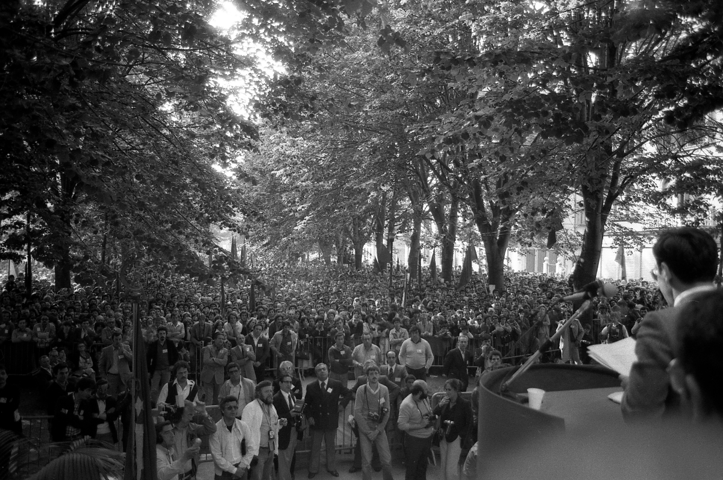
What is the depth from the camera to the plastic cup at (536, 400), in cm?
249.2
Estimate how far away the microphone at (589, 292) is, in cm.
264.6
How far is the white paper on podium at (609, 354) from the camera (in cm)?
232.4
